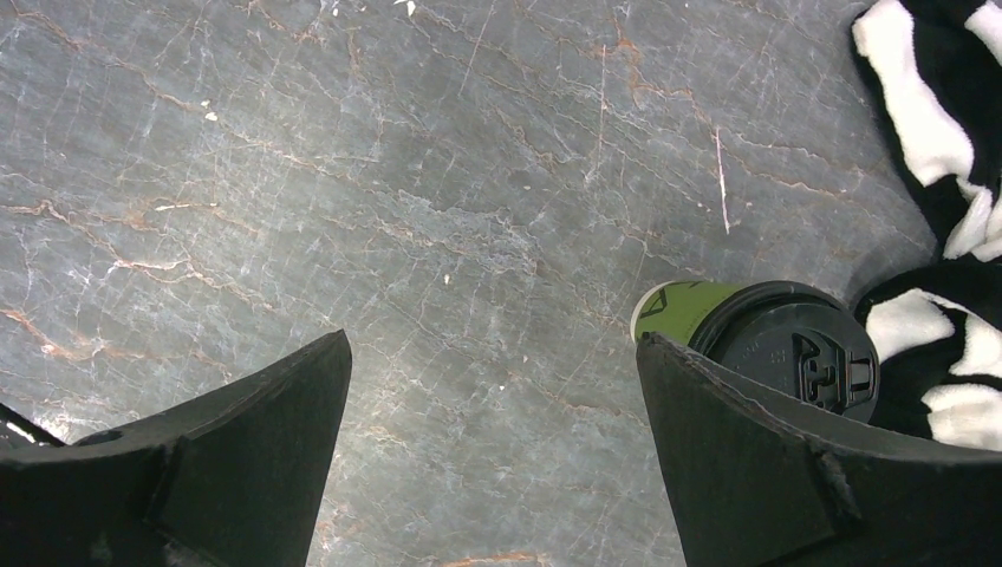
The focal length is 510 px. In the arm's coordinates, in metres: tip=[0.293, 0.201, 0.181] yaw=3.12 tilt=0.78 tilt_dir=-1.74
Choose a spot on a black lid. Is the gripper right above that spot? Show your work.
Black lid: at (794, 343)
Where the gripper would land: (457, 279)
Gap right in the picture ≈ 0.142 m
Gap up in the picture ≈ -0.018 m
Picture right, in the arm's axes = (cos(yaw), sin(yaw)) = (cos(3.12), sin(3.12)) = (-1.000, 0.022)
Picture up, in the arm's axes = (-sin(yaw), cos(yaw)) = (-0.022, -1.000)
Move = gap right × picture right + gap up × picture up = 0.142 × (-1.000, 0.022) + (-0.018) × (-0.022, -1.000) = (-0.142, 0.021) m
New position = tip + move = (0.293, 0.201) + (-0.142, 0.021) = (0.151, 0.222) m
Length of the move = √((-0.142)² + 0.021²) = 0.144 m
Lined up (within 0.02 m)? 0.144 ≥ 0.02, so no
